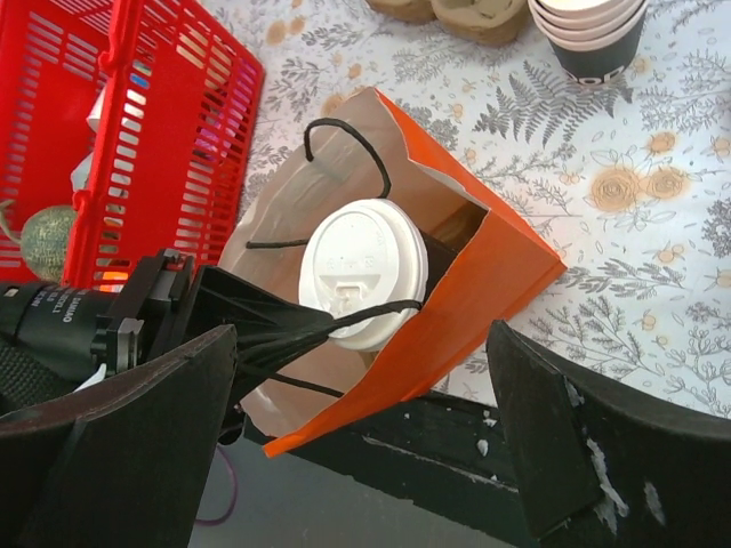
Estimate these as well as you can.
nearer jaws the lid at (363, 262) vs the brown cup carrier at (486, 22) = lid
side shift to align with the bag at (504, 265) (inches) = right: 3.8
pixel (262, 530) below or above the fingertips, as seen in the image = below
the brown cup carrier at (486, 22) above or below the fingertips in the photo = above
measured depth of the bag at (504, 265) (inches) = 12.1
